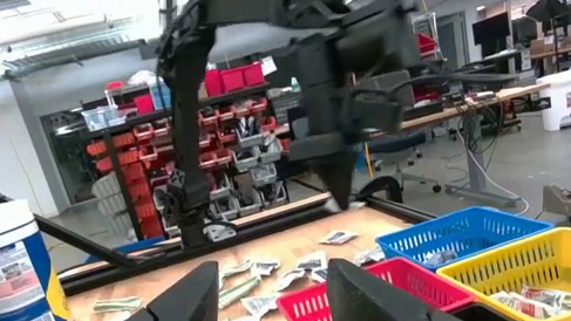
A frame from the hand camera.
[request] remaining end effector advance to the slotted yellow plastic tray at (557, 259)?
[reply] It's 25.2 cm.
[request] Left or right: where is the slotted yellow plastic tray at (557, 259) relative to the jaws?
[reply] It's right for the slotted yellow plastic tray at (557, 259).
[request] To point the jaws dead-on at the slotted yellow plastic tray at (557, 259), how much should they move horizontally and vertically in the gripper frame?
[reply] The in-plane displacement from the gripper axis to the slotted yellow plastic tray at (557, 259) amounts to 32.4 cm right and 13.0 cm down.
